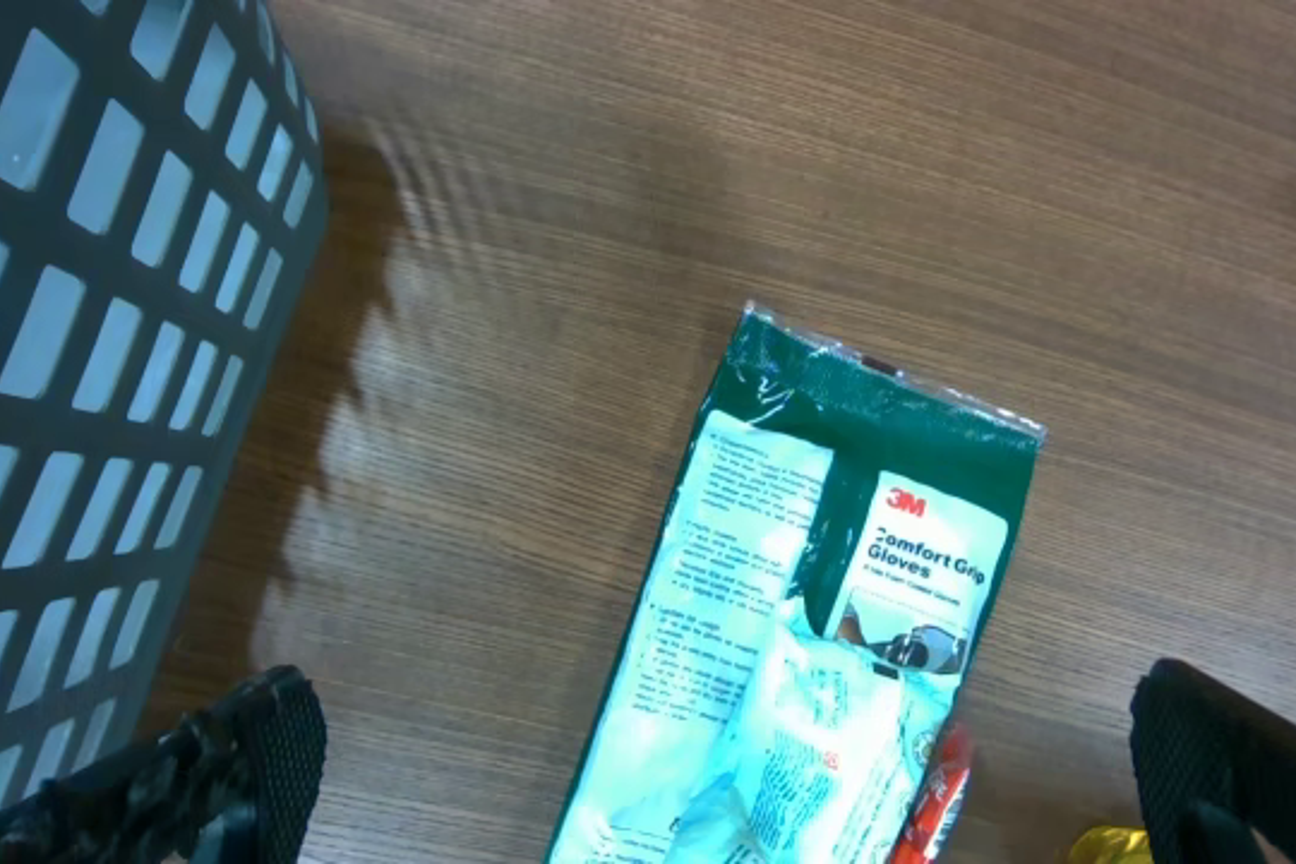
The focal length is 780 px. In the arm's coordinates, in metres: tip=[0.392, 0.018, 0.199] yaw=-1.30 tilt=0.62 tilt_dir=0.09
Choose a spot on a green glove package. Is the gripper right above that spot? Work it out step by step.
Green glove package: pixel (841, 519)
Going straight down, the gripper lands at: (661, 602)
Error right in the picture ~ 0.068 m
Error up in the picture ~ 0.031 m
Picture right, in the arm's axes = (cos(yaw), sin(yaw)) = (cos(-1.30), sin(-1.30)) = (0.267, -0.964)
Picture up, in the arm's axes = (-sin(yaw), cos(yaw)) = (0.964, 0.267)
Move = error right * picture right + error up * picture up = 0.068 * (0.267, -0.964) + 0.031 * (0.964, 0.267) = (0.048, -0.057) m
Goal = tip + move = (0.392, 0.018) + (0.048, -0.057) = (0.440, -0.039) m
Length of the move = sqrt(0.048**2 + (-0.057)**2) = 0.075 m
Lined up (within 0.02 m)? 0.075 >= 0.02, so no
